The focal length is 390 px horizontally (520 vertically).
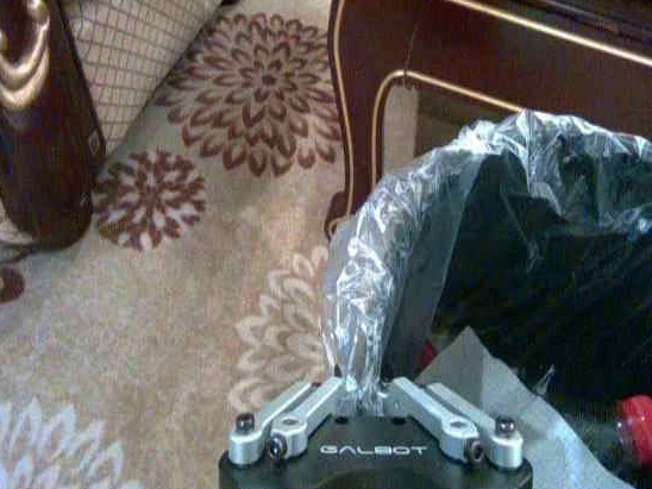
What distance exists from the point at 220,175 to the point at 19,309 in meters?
0.388

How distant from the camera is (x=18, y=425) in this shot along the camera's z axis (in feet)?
1.819

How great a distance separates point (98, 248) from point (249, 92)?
469 mm

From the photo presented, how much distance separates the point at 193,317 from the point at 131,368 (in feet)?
0.357

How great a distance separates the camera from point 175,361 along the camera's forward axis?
2.062ft

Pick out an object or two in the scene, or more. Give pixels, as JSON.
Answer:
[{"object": "red cap", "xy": [639, 426]}, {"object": "crumpled white paper sheet", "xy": [563, 464]}]

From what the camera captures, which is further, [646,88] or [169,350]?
[169,350]

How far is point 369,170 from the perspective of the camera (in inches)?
26.25

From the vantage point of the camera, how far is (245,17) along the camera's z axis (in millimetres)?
1184

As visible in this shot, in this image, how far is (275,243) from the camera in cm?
77.3

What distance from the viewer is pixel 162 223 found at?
2.506 ft

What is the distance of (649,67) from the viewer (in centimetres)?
47.8

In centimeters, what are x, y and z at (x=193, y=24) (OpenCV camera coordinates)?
(-33.6, -42.0, 99.0)

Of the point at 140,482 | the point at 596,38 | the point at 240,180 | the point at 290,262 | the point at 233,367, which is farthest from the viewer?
the point at 240,180

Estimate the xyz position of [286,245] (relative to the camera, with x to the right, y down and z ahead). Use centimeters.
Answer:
(-7.9, 0.1, 77.4)

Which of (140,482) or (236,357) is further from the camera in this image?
(236,357)

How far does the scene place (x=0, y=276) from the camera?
2.179 feet

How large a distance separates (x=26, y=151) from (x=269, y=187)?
414 millimetres
